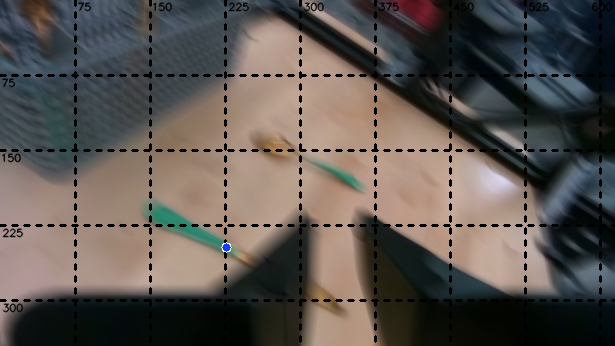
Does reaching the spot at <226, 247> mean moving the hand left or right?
left
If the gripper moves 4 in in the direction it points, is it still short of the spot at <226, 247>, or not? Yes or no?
Yes
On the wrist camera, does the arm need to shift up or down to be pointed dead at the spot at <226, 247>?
down
